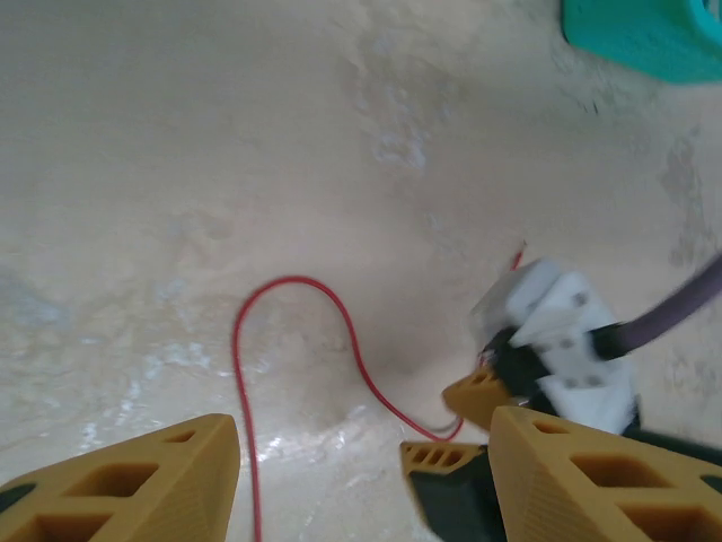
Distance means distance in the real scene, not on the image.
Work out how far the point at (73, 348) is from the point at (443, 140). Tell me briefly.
248mm
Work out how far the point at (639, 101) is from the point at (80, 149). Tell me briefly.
484mm
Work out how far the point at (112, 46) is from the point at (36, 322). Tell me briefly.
127mm
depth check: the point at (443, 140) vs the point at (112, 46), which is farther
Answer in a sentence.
The more distant is the point at (443, 140).
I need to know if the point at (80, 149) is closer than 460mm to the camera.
Yes.
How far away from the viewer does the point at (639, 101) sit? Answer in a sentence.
I'd estimate 434mm.
